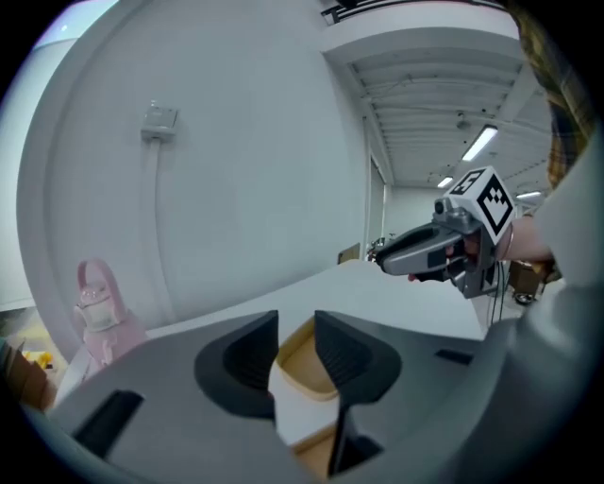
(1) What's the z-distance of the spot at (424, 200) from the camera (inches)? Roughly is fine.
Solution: The camera is 156 inches from the spot at (424, 200).
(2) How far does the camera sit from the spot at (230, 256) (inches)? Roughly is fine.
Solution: It's about 16 inches away.
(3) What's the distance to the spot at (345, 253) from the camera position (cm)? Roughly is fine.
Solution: The camera is 126 centimetres from the spot at (345, 253).
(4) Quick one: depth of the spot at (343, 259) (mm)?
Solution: About 1233 millimetres from the camera.
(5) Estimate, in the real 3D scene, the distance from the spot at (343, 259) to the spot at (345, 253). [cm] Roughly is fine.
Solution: Best guess: 6 centimetres.
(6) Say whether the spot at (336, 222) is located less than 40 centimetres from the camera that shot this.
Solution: Nope.
